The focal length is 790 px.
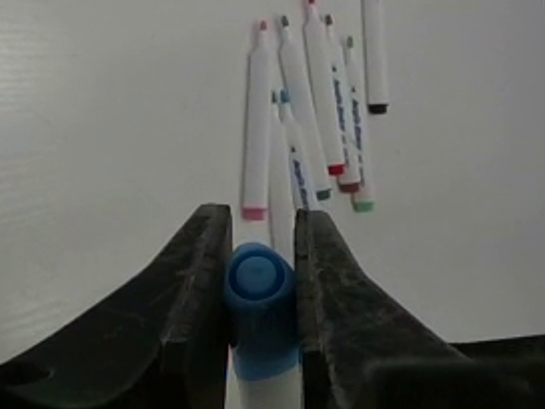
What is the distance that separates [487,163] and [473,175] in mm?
27

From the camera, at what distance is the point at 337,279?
104mm

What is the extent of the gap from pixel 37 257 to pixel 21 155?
0.044 metres

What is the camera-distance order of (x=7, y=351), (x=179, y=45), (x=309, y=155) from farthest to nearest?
(x=309, y=155) > (x=179, y=45) > (x=7, y=351)

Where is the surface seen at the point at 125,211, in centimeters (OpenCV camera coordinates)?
(-6.9, 0.3, 37.1)

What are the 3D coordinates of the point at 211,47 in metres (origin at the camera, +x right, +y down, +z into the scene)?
(-0.032, -0.083, 0.410)

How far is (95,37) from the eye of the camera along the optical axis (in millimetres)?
356

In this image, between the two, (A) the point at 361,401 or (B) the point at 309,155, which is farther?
(B) the point at 309,155

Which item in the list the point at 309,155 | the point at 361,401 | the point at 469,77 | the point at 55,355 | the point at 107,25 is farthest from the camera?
the point at 469,77

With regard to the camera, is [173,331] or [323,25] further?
[323,25]

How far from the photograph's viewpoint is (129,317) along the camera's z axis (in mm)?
92

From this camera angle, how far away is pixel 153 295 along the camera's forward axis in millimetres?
100

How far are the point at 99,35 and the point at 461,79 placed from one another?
341mm

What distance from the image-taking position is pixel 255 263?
131 mm

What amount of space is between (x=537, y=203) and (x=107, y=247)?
0.476 metres

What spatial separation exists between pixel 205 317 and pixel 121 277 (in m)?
0.276

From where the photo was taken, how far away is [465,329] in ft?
2.010

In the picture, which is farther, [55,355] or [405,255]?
[405,255]

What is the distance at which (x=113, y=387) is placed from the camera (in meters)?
0.067

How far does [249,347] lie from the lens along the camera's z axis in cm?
13.8

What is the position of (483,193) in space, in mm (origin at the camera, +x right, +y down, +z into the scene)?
(173, -10, 637)

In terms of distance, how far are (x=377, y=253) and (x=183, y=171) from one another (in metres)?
0.177

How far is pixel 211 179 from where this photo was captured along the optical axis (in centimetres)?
41.1
